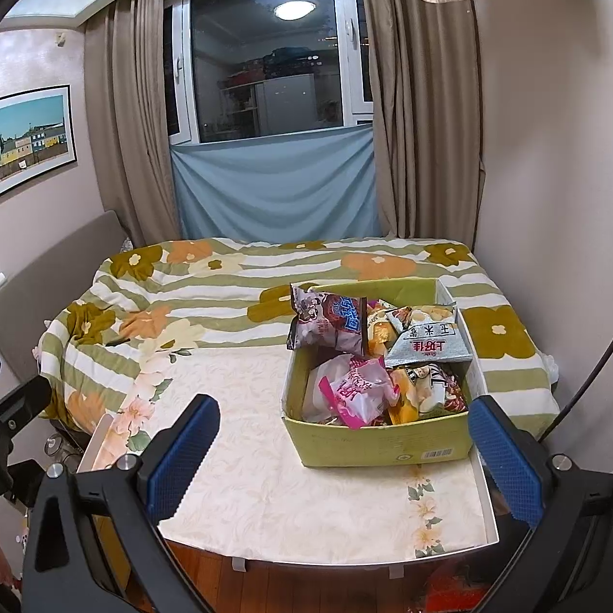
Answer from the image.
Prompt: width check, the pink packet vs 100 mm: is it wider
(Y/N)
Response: N

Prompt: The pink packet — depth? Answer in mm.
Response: 328

